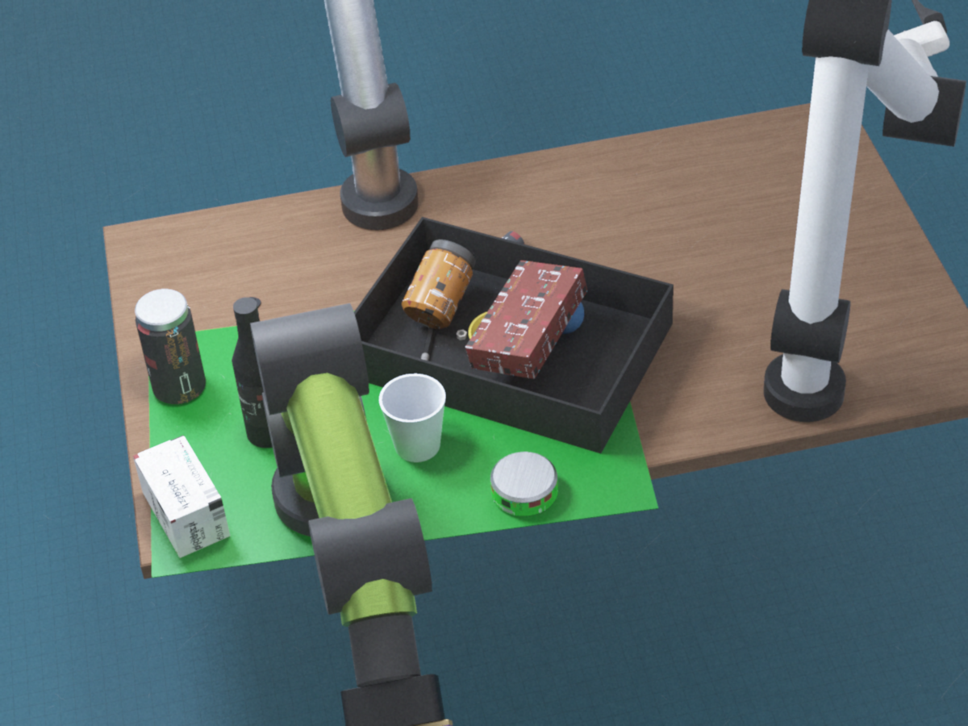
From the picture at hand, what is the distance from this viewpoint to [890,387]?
100.11 inches

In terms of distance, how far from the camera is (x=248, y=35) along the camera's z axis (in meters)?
4.263

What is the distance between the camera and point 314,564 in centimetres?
319.3

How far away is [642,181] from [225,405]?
0.729 meters

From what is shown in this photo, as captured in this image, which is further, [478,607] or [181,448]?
[478,607]

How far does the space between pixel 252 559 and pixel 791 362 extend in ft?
2.402

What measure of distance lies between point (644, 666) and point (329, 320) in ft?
3.604

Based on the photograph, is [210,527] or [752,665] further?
[752,665]

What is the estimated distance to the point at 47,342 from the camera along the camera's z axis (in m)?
3.601

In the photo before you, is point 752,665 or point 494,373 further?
point 752,665

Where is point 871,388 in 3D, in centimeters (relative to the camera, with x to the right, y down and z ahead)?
(51.5, 3.4, 254.3)

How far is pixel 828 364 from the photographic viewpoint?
8.114 ft

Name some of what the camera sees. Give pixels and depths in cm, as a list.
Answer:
- can (523,484): 240.7 cm
- jar (169,346): 250.0 cm

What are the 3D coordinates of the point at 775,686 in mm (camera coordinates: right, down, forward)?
(453, 502, 2978)

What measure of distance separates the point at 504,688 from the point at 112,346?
107.9 cm

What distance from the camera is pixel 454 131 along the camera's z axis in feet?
13.079

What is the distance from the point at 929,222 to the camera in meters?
3.715

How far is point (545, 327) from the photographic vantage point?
2506 millimetres
